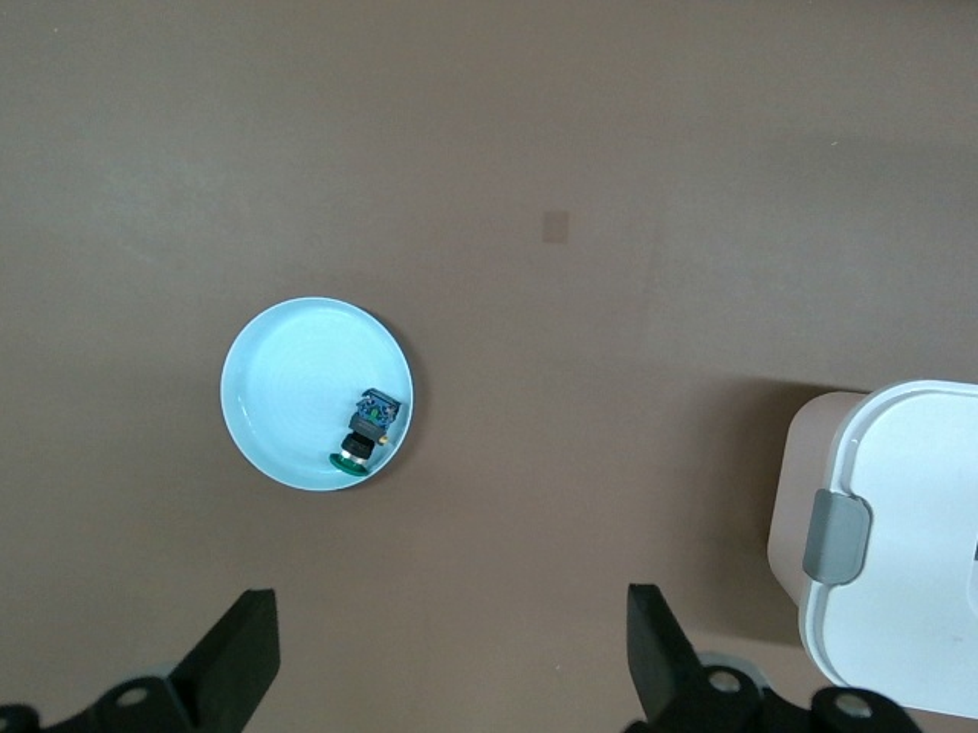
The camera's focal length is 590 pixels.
what correction lines the end effector up with the plate at 300,365? horizontal and vertical
Answer in a sentence. For a straight-on approach to the plate at 300,365, shift the end effector 178 mm left and 34 mm up.
Give the along-axis distance from the fingertip plane to the plate at 300,365. Answer in a sentence. Ignoring sideways offset, the plate at 300,365 is ahead of the fingertips along the approach axis by 412 mm.
